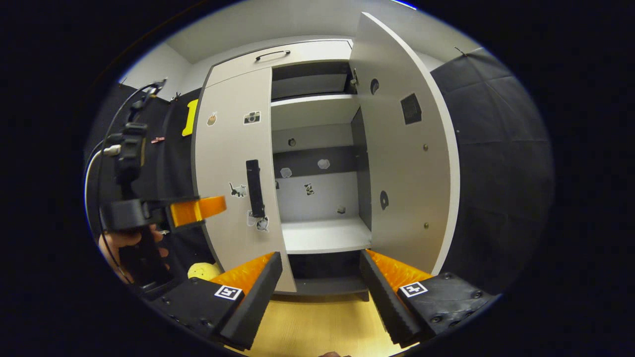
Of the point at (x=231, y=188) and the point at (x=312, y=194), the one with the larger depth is the point at (x=312, y=194).
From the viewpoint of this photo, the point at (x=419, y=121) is 13.5 centimetres away.
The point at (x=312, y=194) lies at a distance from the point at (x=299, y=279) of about 38.2 centimetres.
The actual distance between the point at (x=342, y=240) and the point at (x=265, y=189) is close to 27.0 centimetres.
